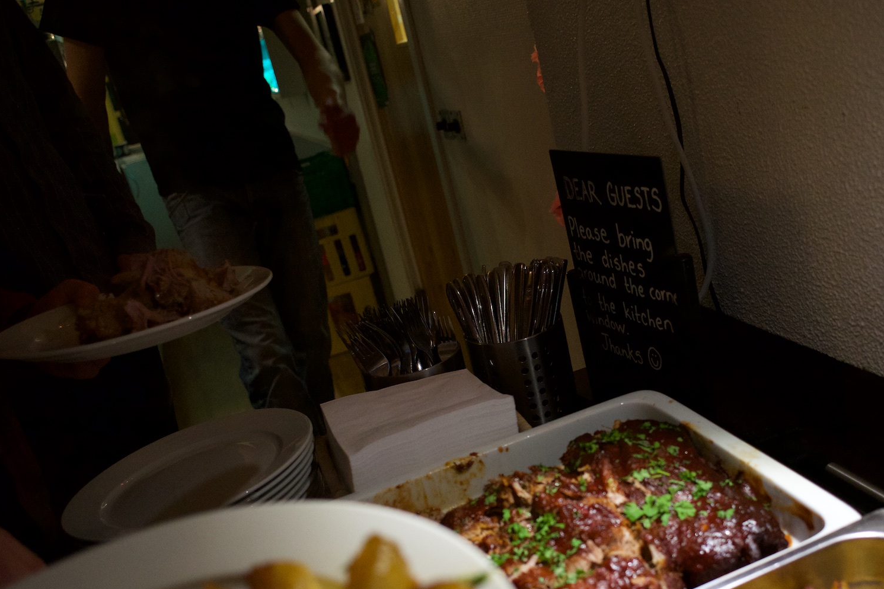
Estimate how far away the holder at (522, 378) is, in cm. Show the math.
Edge pixels: (472, 372), (567, 345)
Real size ≈ 12.3 cm
Size in the image = √((567 - 472)² + (372 - 345)²) = 99 px
Focal length ≈ 920 px
Depth = focal length · real size / size in the image = 920 · 12.3 / 99 = 114.3 cm
